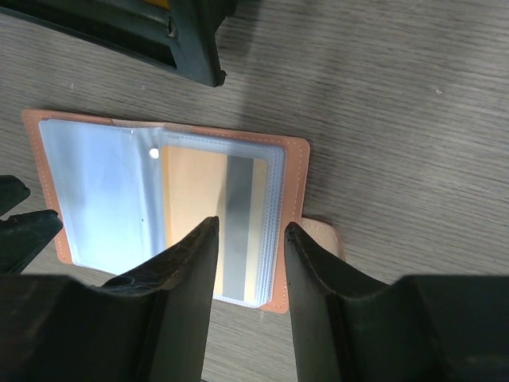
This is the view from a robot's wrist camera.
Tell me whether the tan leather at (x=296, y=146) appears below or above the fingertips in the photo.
Above.
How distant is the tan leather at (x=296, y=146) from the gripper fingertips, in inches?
About 1.7 inches.
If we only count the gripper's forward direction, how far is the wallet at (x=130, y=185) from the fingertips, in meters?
About 0.028 meters.
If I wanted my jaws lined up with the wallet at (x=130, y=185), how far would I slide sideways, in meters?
Left: 0.066 meters.
